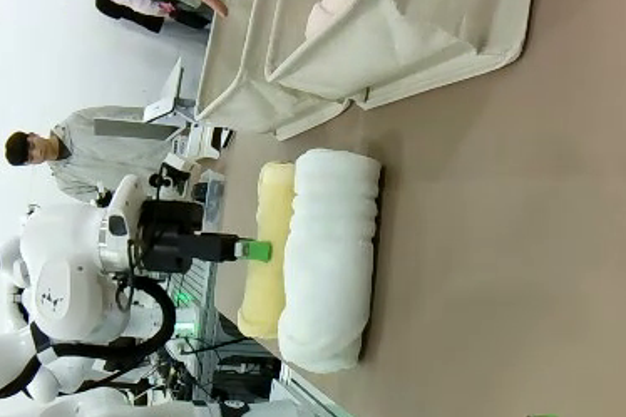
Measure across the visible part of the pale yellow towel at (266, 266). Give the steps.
True span ~ 20.8 cm
Opposite edges: (256, 337), (283, 162)
Span in the image = sqrt((283 - 256)**2 + (337 - 162)**2) = 177 px
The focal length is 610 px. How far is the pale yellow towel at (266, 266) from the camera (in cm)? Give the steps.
Distance = focal length * true span / span in the image = 610 * 20.8 / 177 = 71.7 cm
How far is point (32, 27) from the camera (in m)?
4.58
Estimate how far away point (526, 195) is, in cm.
40.0
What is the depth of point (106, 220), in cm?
67.7
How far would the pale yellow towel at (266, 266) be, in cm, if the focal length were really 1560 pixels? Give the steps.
Distance = focal length * true span / span in the image = 1560 * 20.8 / 177 = 183.3 cm
